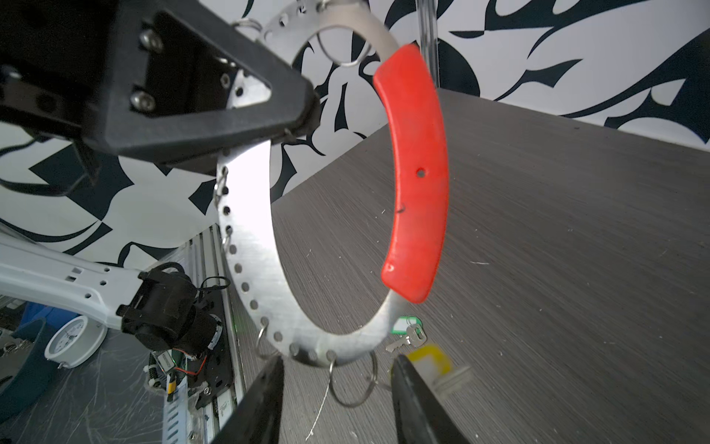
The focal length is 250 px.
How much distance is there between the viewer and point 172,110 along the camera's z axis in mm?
107

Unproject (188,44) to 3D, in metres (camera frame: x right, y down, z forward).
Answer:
(-0.063, -0.071, 0.105)

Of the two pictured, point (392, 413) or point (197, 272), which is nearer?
point (392, 413)

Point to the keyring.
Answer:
[249,246]

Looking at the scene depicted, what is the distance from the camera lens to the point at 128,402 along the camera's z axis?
1.341ft

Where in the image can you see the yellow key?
[430, 357]

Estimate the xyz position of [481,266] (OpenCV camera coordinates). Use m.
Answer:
(0.203, 0.057, 0.351)

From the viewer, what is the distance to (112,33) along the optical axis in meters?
0.095

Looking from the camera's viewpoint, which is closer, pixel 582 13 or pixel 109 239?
pixel 582 13

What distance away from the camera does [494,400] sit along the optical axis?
26.0 centimetres

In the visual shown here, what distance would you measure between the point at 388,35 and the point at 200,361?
0.472 meters

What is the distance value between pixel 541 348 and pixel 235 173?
0.349 meters

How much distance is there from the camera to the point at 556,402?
0.245 metres

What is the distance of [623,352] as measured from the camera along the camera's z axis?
0.250 metres

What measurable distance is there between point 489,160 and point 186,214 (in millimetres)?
693

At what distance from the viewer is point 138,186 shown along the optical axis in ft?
1.807

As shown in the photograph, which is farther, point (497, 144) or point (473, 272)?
point (497, 144)

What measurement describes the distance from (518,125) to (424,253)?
0.572 m

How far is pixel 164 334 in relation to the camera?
1.136ft
